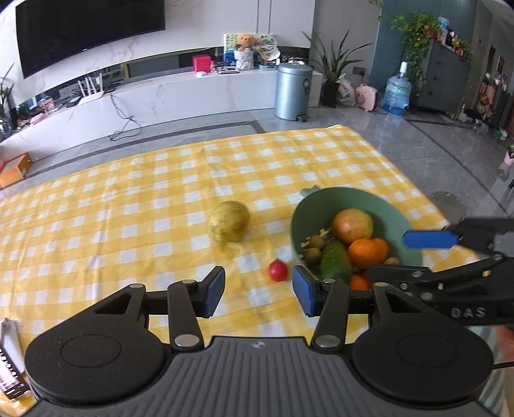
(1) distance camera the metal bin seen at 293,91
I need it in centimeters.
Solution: 145.8 centimeters
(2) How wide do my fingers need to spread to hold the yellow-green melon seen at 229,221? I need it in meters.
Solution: 0.064 meters
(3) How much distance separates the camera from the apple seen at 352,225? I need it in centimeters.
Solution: 32.8 centimeters
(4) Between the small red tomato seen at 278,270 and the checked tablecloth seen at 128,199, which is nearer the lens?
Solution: the small red tomato
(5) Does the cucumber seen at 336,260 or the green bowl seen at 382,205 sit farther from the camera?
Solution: the green bowl
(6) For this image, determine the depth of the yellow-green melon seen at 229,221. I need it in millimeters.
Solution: 333 millimeters
